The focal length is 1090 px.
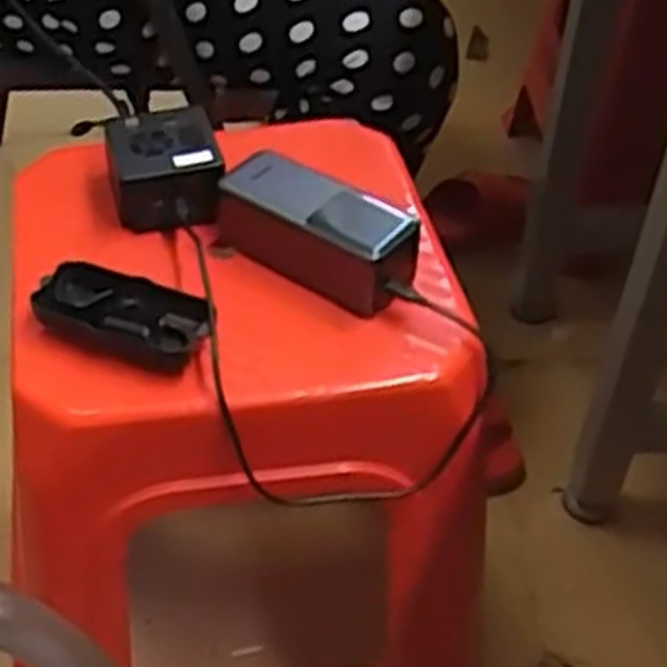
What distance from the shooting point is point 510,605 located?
1097 mm

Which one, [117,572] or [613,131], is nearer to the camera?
[117,572]

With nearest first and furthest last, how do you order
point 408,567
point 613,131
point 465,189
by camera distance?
point 408,567, point 613,131, point 465,189

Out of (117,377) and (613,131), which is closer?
(117,377)

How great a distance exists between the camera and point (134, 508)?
2.207 ft

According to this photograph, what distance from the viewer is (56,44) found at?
1.071 m

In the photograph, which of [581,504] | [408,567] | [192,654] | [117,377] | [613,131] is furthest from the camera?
[613,131]

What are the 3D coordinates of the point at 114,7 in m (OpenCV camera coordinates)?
(-0.208, -0.311, 1.014)

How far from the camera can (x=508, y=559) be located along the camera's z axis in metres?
1.141

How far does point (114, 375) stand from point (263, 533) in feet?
1.622

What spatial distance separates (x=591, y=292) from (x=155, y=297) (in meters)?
0.866

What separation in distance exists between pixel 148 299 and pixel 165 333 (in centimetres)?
2.7

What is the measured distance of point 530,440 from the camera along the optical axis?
1.276 metres

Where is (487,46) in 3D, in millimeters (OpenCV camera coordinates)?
(278, -530, 2064)

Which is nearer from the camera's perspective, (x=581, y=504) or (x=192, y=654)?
(x=192, y=654)

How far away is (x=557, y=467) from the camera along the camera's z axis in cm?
123.8

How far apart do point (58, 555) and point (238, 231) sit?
0.809 ft

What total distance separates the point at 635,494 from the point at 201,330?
0.742 metres

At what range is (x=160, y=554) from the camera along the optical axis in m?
1.083

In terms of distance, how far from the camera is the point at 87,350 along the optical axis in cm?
65.7

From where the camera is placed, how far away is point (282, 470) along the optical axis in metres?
0.681

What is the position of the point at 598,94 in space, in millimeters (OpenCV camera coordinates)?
(287, -265, 1256)

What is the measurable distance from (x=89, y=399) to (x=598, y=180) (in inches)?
33.38
